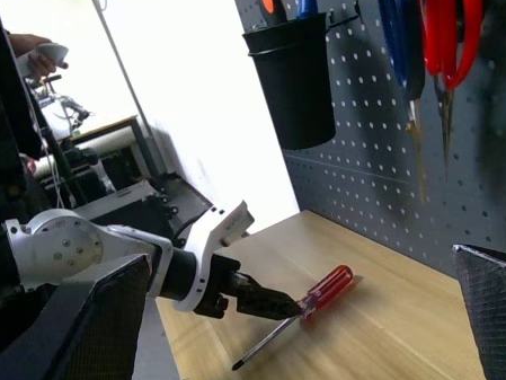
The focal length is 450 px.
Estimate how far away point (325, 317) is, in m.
0.48
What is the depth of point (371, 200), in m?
0.58
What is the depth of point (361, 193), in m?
0.60
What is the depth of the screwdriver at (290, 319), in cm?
50.8
